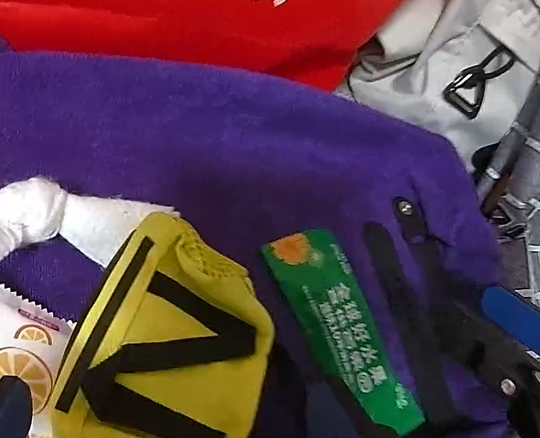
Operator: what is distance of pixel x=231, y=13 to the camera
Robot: It's 19.5 centimeters away.
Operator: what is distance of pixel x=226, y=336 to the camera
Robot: It's 15.9 centimeters away.
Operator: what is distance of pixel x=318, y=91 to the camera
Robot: It's 24.2 centimeters away.
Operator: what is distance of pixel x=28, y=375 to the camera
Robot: It's 12.7 centimeters away.
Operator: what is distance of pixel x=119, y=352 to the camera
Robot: It's 13.4 centimeters away.
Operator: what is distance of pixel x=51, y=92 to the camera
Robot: It's 16.9 centimeters away.
